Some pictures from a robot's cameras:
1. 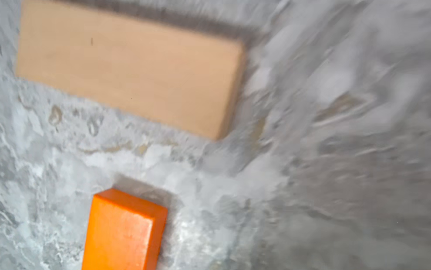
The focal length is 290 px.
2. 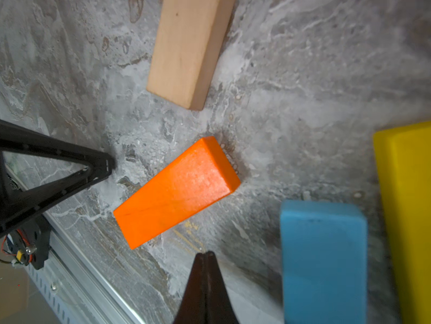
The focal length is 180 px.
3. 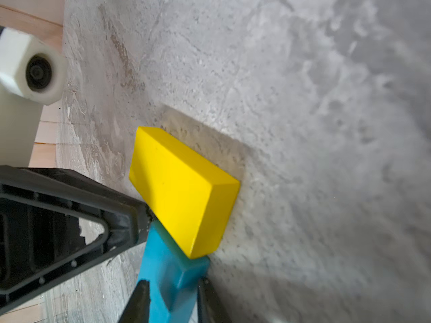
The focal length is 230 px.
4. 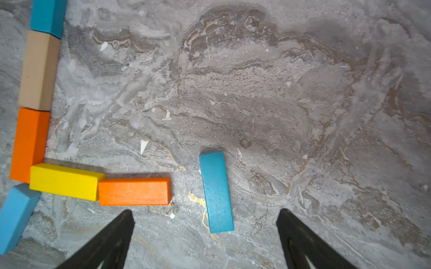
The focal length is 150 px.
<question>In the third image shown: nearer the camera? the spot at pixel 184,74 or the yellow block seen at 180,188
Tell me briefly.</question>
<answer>Should be the yellow block seen at 180,188.</answer>
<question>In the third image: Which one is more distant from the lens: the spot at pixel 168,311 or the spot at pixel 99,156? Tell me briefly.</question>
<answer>The spot at pixel 99,156, by depth.</answer>
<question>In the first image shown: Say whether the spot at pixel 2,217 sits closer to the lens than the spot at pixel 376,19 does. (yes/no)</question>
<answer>No.</answer>
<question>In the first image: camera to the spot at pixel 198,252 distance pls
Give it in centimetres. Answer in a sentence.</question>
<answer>I'd estimate 11.5 cm.</answer>
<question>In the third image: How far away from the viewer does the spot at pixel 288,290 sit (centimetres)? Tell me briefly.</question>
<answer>Maybe 7.2 cm.</answer>
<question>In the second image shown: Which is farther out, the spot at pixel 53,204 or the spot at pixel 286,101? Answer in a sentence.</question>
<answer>The spot at pixel 53,204 is more distant.</answer>
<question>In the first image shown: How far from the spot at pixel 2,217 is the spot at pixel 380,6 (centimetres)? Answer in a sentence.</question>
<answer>The distance is about 18.1 cm.</answer>
